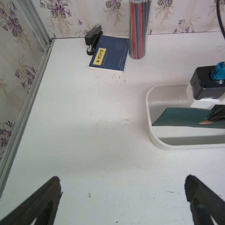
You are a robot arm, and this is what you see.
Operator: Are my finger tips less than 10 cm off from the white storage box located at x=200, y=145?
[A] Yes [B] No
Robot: [B] No
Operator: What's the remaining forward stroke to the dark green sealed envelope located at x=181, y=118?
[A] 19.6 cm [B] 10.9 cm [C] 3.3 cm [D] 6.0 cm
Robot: [A] 19.6 cm
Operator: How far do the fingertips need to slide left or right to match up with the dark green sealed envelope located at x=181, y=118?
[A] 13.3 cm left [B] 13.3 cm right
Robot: [B] 13.3 cm right
